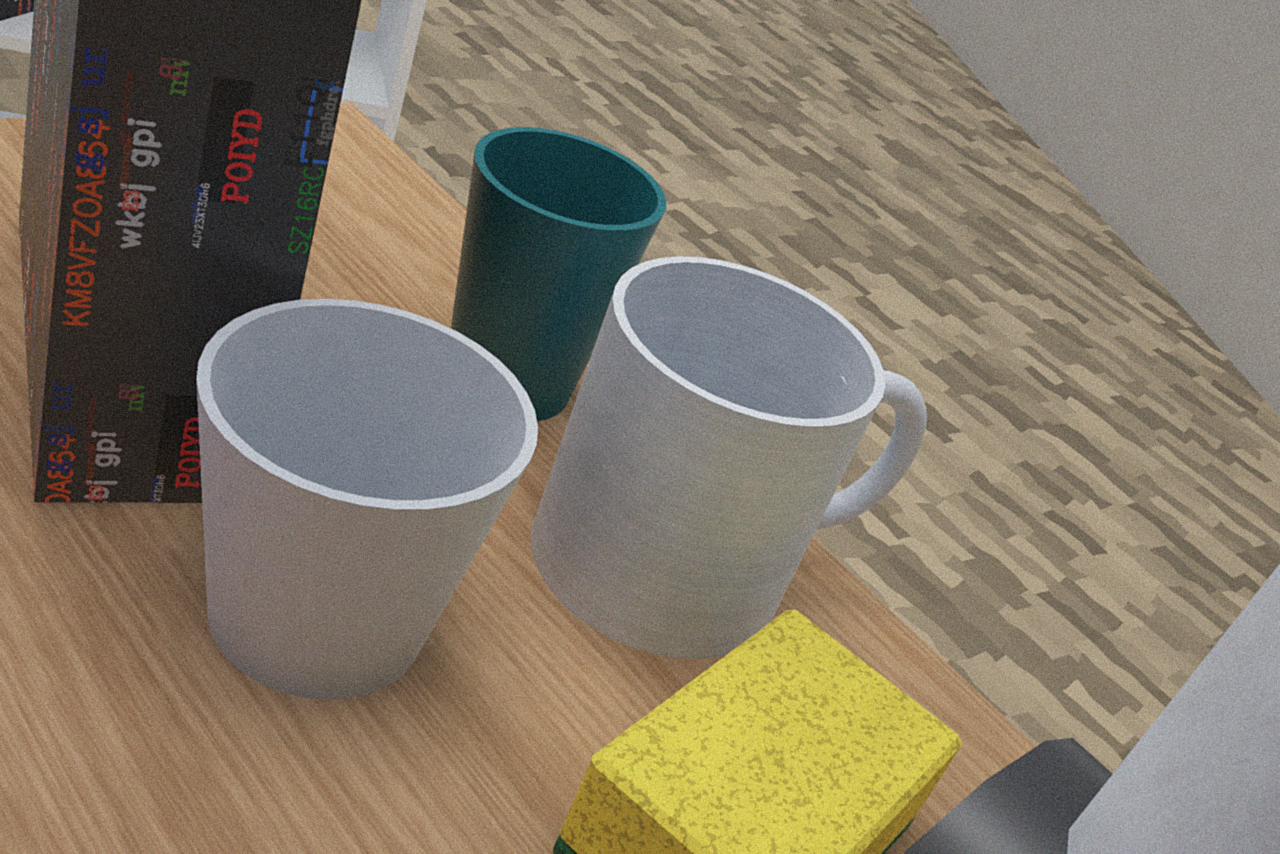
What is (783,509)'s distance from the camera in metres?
0.41

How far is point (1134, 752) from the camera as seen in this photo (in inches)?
8.23

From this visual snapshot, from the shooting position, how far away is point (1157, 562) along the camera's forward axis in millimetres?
2380

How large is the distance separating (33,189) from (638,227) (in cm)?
18.6

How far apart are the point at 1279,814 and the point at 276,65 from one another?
0.888ft

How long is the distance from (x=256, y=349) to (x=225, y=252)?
1.03 inches

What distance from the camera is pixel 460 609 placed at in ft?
1.38

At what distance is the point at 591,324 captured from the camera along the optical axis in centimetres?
48.3

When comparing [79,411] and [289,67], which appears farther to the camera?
[79,411]

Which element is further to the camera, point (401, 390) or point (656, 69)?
point (656, 69)

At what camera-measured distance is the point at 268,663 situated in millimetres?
370

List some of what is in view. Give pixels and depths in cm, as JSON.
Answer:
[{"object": "cup", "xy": [360, 430], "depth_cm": 40.4}, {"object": "sponge", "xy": [766, 759], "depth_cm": 35.7}]

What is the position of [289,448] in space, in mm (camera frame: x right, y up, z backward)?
(-97, -6, -399)

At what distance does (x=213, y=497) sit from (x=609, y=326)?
0.392 feet

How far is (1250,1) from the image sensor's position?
10.452 ft

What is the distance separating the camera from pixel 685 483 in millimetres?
396

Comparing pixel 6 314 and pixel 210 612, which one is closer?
pixel 210 612

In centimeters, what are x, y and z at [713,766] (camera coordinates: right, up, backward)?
(1.8, -8.2, -35.0)
